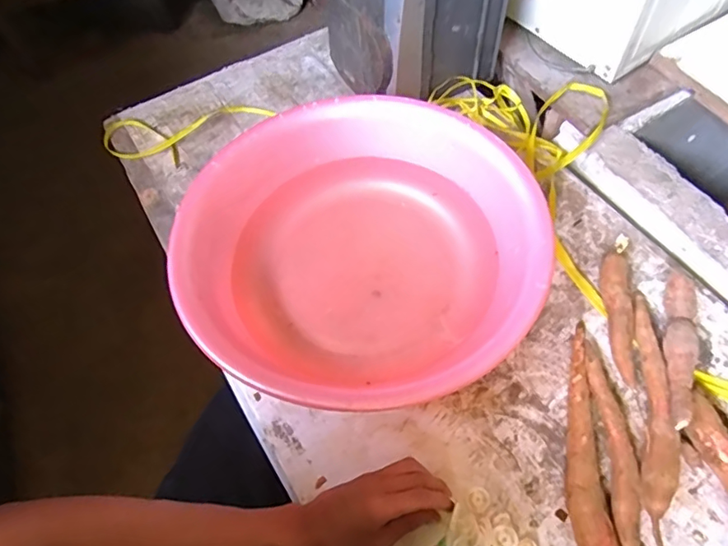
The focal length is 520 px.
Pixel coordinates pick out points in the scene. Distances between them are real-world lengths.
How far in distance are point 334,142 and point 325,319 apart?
0.804 ft

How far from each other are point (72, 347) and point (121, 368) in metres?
0.12

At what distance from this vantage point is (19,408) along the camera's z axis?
1170mm

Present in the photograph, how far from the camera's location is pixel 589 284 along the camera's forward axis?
654 mm

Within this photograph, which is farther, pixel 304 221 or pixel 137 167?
pixel 137 167

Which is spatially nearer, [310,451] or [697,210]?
[310,451]

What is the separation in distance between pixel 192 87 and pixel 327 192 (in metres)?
0.40

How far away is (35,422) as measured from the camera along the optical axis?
117.3cm

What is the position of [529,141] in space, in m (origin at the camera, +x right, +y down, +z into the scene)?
(0.244, -0.194, 0.763)

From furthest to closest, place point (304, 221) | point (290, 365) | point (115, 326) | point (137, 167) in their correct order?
point (115, 326), point (137, 167), point (304, 221), point (290, 365)

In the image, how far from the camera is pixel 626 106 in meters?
0.77

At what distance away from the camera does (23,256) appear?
5.180 feet

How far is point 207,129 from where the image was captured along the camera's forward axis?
2.769 feet

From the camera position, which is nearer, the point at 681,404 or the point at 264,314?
the point at 681,404

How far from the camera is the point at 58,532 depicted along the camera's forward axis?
346 millimetres

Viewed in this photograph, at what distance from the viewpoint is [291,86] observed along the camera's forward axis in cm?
90.2

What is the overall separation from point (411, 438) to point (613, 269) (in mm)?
323

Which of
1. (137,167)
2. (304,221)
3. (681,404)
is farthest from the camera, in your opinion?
(137,167)

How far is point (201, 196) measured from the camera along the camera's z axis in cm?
63.3

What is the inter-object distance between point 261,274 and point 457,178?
0.939 ft

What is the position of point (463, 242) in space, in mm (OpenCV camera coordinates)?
(128, -39, 664)

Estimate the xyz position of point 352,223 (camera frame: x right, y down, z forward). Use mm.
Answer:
(-16, -66, 684)

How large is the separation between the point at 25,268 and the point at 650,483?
1.70 m
